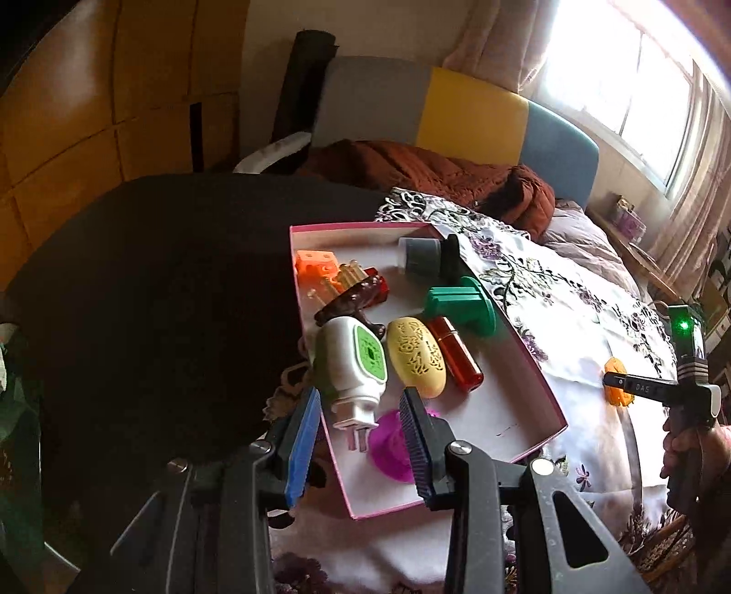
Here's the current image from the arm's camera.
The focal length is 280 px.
Input: How far into the scene is the spot at (355,279), counting from the camera?
Output: It's about 21.7 centimetres away.
Input: Compared with the spot at (315,204), is the spot at (580,396) farther from the camera?
Output: No
Input: From the camera's viewpoint, is the spot at (582,316) closer in than the spot at (559,386)?
Output: No
Input: Range to the spot at (354,88)?
Output: Estimated at 75.4 centimetres.
Input: how far is it the spot at (315,204) to the spot at (580,396)
Output: Around 46.1 centimetres, point to point.
Input: Depth reading at the spot at (350,429)?
Output: The depth is 16.8 centimetres.
Input: Could you work out the distance between the spot at (582,316) and the spot at (559,386)?
Output: 19.6 centimetres
